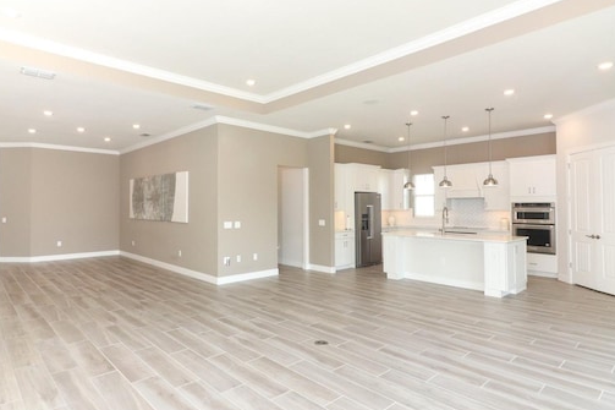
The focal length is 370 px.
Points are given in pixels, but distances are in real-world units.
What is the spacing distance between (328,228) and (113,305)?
4260mm

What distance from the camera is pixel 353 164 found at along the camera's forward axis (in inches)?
336

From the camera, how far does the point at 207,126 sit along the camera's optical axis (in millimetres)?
6834

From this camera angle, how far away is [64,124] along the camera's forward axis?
695 cm

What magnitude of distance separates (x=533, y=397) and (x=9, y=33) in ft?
19.4

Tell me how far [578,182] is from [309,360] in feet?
19.3

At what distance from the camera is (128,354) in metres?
3.45

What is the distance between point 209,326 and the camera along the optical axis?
4310mm

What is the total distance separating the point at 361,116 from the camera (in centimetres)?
668

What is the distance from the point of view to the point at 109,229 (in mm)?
10244

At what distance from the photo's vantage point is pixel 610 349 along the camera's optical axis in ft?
12.3

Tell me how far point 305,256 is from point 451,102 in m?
4.33

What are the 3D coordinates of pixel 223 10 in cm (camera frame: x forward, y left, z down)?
(343, 81, -185)

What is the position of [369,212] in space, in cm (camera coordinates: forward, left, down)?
(881, -146, 17)

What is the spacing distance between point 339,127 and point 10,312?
20.5 ft

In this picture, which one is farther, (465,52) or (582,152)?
(582,152)

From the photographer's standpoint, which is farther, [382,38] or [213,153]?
[213,153]

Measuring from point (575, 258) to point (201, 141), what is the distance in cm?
708

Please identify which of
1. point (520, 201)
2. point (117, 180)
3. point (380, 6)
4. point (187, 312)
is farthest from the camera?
point (117, 180)

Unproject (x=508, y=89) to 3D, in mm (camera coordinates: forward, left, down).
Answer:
(5246, -2773, -1602)

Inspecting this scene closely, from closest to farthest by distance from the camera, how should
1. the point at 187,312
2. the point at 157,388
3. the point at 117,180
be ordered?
the point at 157,388 → the point at 187,312 → the point at 117,180

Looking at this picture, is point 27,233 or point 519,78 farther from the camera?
point 27,233

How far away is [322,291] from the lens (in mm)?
6083
